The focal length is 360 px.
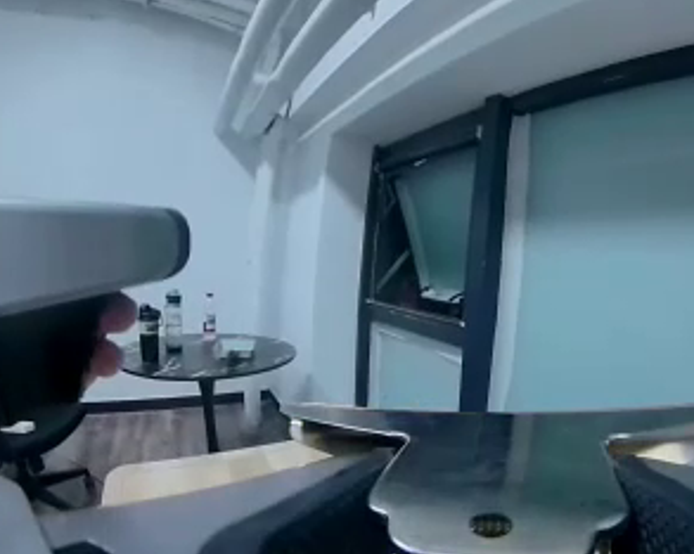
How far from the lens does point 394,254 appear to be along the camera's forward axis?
2.056 m

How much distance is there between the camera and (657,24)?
522mm

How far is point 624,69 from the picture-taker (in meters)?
0.711

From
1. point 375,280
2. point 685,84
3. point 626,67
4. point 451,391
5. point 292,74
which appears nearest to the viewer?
point 685,84

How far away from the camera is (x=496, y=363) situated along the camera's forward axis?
1.187 m

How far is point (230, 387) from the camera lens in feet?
9.102

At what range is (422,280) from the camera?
208.7cm

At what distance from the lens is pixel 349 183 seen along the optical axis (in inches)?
77.93

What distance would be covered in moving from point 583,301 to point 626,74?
697 millimetres

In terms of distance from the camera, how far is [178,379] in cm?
129.1

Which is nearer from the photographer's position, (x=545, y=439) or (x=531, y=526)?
(x=531, y=526)

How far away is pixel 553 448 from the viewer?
0.081 meters

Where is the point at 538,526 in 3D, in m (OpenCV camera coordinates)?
(0.036, 0.055, 0.059)

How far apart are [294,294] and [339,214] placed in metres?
0.582

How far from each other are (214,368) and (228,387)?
1.494 metres

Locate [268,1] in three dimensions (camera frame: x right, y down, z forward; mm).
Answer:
(-348, -949, 1163)

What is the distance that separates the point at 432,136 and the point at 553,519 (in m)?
1.668

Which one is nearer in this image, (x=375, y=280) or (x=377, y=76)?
(x=377, y=76)

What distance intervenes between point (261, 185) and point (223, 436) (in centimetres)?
159.8

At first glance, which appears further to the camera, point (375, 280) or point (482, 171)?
point (375, 280)

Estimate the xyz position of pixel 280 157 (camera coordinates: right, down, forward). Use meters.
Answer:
(-0.469, -0.789, 2.480)

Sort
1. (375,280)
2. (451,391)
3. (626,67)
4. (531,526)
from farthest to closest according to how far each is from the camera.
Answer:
1. (375,280)
2. (451,391)
3. (626,67)
4. (531,526)

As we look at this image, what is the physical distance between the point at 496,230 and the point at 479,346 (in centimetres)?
42.3
